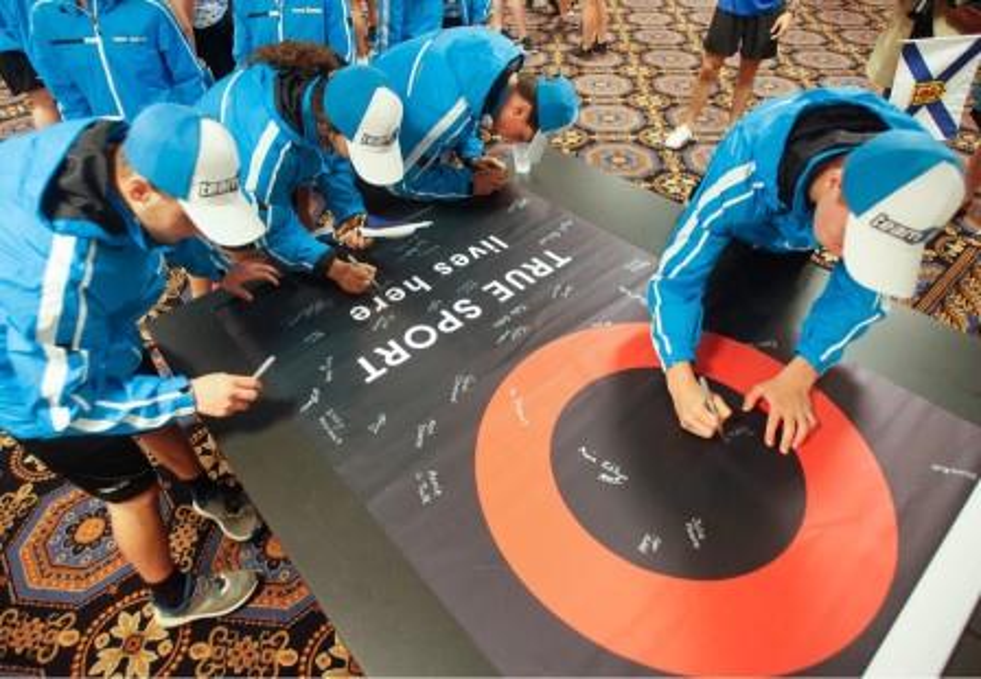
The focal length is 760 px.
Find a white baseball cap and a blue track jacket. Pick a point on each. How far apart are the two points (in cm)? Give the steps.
White baseball cap: at (896, 206), depth ≈ 119.2 cm
Blue track jacket: at (758, 226), depth ≈ 166.9 cm
Difference across the image ≈ 6.3 cm
Depth difference = 166.9 - 119.2 = 47.7 cm
Total distance = √(difference across the image² + depth difference²) = √(6.3² + 47.7²) = 48.1 cm
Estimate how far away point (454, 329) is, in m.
1.744
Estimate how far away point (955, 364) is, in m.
1.644
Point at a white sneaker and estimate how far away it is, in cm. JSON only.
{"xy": [211, 599], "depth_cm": 184.1}
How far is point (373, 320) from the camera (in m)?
1.775
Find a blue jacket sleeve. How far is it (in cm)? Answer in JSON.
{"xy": [699, 252], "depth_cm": 158.8}
